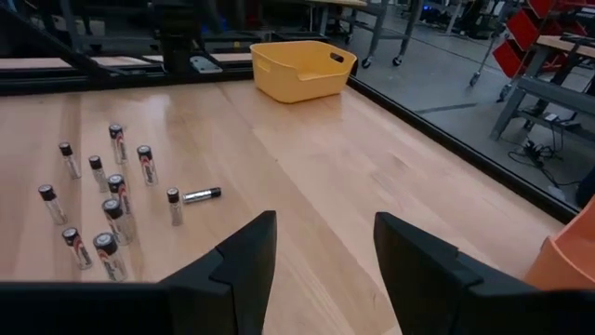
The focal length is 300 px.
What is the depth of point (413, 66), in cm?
400.2
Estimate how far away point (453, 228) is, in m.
0.364
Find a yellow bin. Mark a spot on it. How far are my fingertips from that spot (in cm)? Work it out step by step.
Where the fingertips would meet: at (328, 221), depth ≈ 10.9 cm
Yellow bin: at (321, 68), depth ≈ 70.5 cm
Ahead = object depth - fingertip depth = 70.5 - 10.9 = 59.6 cm
Right of the fingertips ≈ 4.1 cm
Down from the fingertips ≈ -25.6 cm
Distance = √(ahead² + right² + down²) = √(59.6² + 4.1² + (-25.6)²) = 65.0 cm
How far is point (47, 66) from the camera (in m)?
0.574
